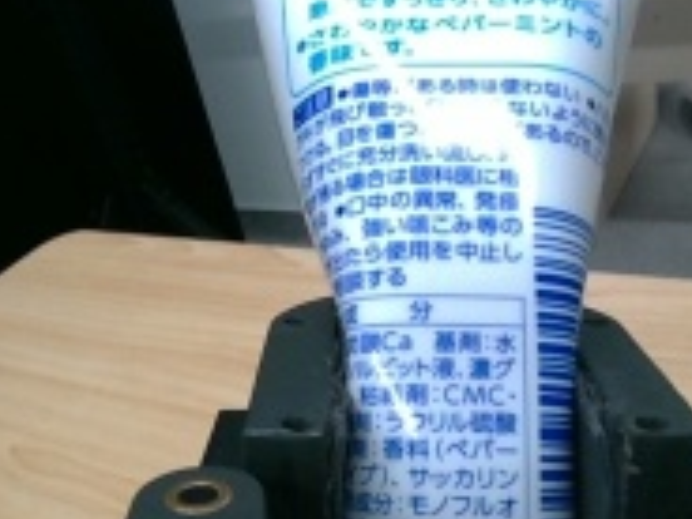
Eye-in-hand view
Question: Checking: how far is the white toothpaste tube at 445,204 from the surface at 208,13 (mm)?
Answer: 1428 mm

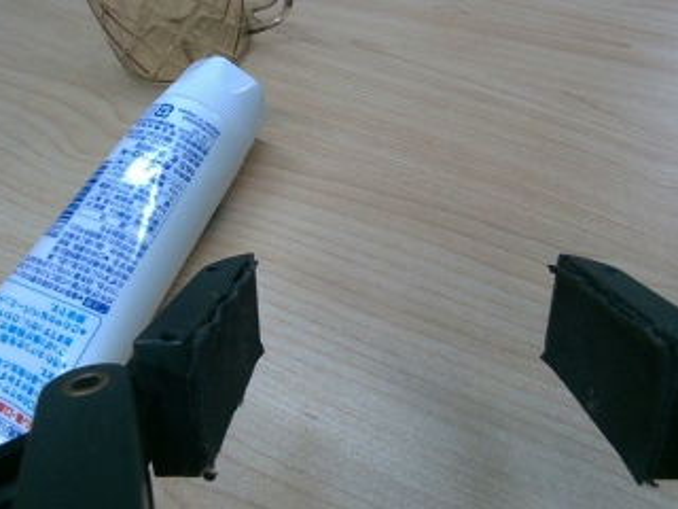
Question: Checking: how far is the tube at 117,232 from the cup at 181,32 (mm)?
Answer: 126 mm

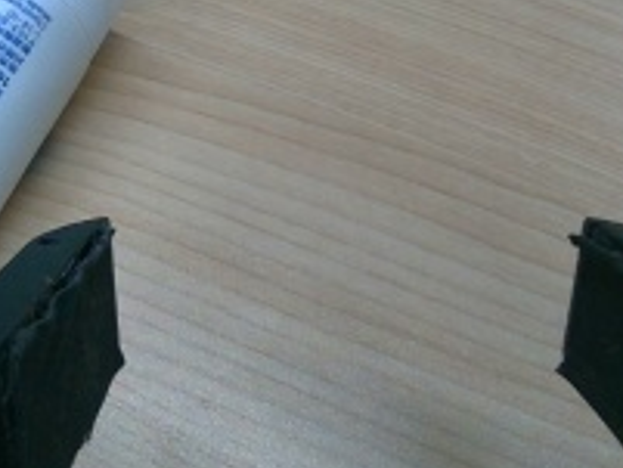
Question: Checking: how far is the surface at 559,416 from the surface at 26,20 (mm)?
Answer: 140 mm

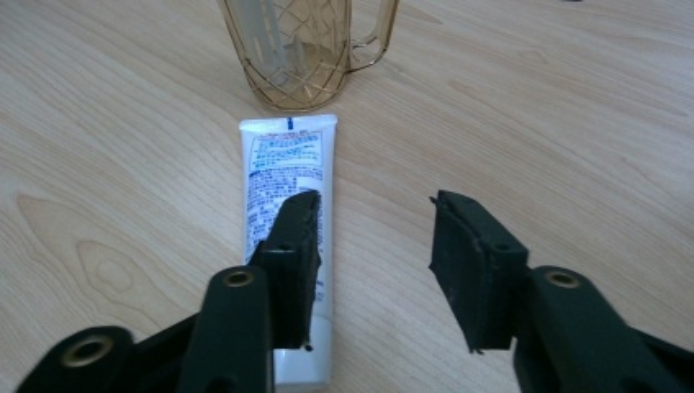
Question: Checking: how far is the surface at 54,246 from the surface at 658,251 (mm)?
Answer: 331 mm

